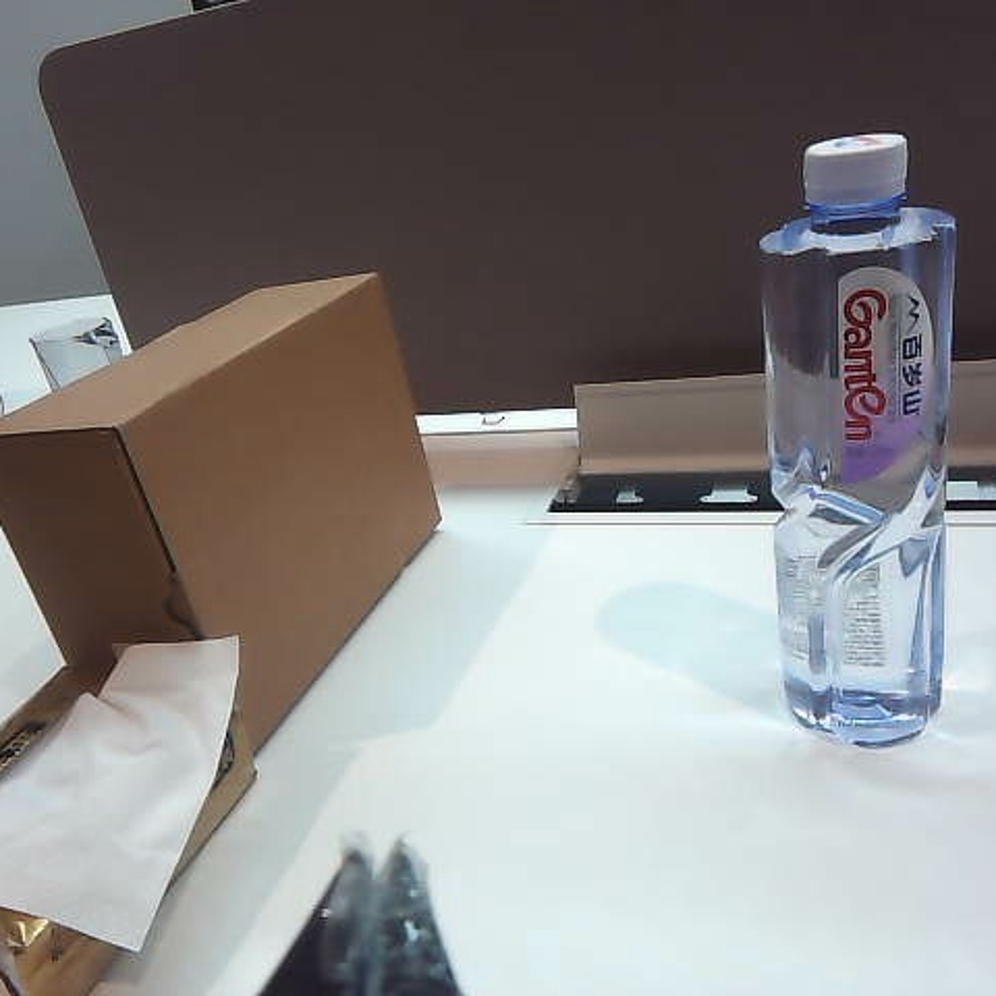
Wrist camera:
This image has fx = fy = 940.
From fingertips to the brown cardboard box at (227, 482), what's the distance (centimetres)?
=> 35.1
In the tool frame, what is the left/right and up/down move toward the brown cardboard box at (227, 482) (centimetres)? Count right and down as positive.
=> [-10.9, 13.7]
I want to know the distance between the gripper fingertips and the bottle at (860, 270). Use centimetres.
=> 26.7
